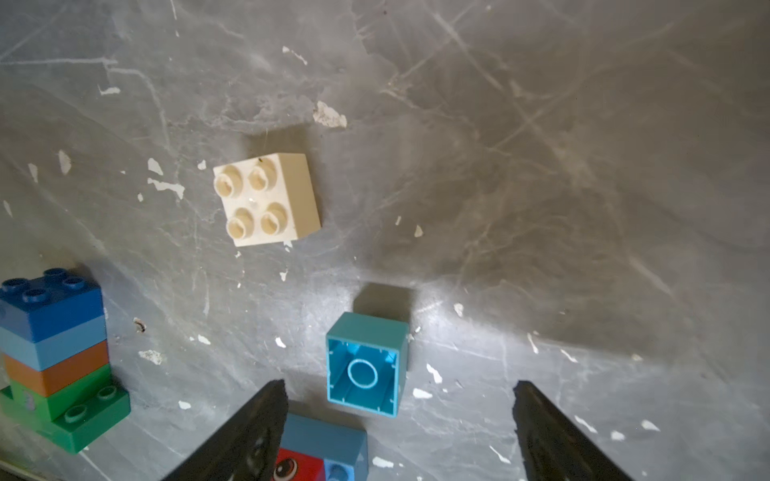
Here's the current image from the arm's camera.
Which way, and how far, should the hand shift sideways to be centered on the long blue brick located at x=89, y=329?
197 millimetres to the left to line up with the long blue brick located at x=89, y=329.
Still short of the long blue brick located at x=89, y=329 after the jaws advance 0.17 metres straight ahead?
no
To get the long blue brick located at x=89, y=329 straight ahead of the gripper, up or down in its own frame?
To aim directly at the long blue brick located at x=89, y=329, the end effector must shift, in its own frame, down.
